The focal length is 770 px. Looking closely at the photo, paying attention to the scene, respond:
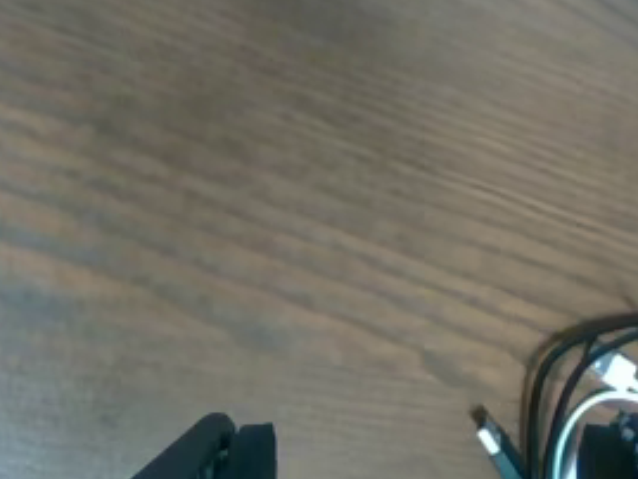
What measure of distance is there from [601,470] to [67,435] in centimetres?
24.5

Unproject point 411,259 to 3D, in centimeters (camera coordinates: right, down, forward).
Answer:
(4.1, 0.9, 33.5)

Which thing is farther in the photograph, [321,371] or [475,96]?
[475,96]

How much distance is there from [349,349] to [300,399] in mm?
28

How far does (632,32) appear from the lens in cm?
39.0

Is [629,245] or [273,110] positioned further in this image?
[629,245]

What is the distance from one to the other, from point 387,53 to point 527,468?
0.195 meters

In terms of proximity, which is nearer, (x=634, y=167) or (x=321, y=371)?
(x=321, y=371)

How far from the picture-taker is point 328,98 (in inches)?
13.10

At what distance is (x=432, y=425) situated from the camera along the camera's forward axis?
1.076 feet

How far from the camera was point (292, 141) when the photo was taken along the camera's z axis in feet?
1.069

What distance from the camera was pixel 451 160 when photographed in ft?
1.137

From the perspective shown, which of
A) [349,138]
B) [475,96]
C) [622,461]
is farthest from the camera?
[475,96]

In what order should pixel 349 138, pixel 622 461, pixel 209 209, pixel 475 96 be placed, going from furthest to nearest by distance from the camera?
pixel 475 96 > pixel 349 138 > pixel 209 209 > pixel 622 461

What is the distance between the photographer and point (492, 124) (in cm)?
35.6

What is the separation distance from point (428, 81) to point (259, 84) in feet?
0.257

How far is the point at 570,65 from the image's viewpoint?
0.375 m

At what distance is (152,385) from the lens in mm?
298

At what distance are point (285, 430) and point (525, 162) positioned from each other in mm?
164

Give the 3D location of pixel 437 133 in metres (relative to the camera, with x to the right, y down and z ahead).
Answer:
(0.055, -0.048, 0.346)

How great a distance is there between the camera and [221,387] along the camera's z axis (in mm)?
305

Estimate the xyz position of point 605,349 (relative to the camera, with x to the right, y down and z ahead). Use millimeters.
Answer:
(134, 52, 348)

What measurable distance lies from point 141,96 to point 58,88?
0.029 m
